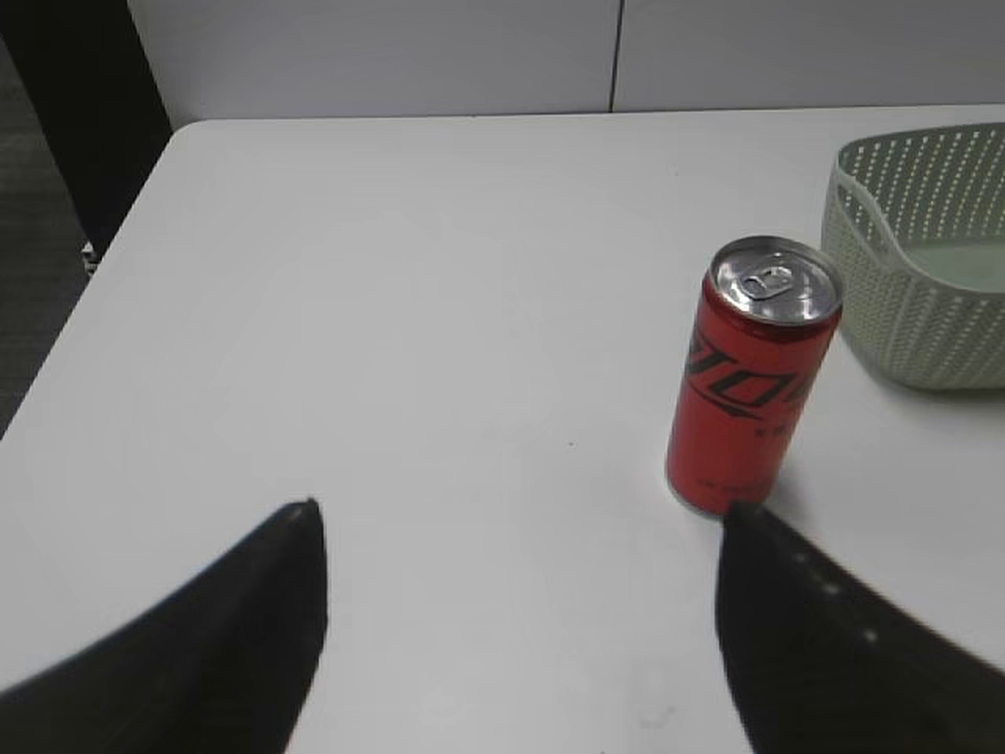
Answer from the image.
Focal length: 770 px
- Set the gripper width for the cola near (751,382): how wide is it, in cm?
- 5.5 cm
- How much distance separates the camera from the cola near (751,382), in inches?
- 13.0 in
